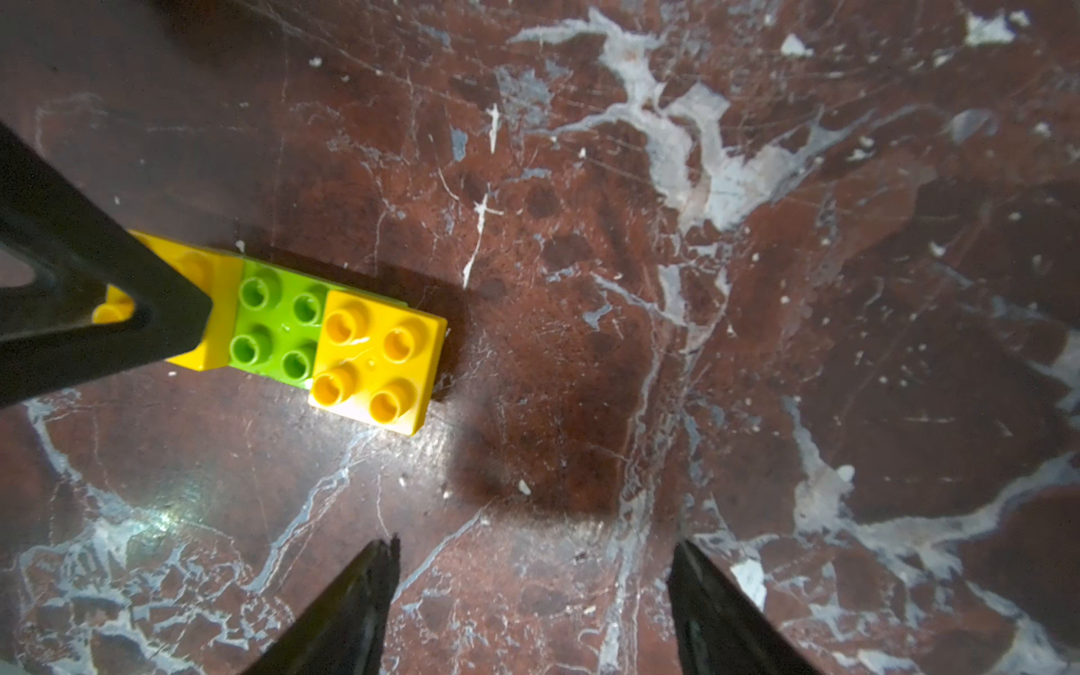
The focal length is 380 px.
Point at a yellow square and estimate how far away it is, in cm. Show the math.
Pixel: (380, 341)
Edge pixels: (316, 348), (434, 377)
Size in pixels = √((434 − 316)² + (377 − 348)²) = 122 px
True size ≈ 3.4 cm
Depth = focal length × true size ÷ size in pixels = 380 × 3.4 ÷ 122 = 10.6 cm
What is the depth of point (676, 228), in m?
0.113
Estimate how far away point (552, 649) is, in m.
0.130
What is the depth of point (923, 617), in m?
0.120
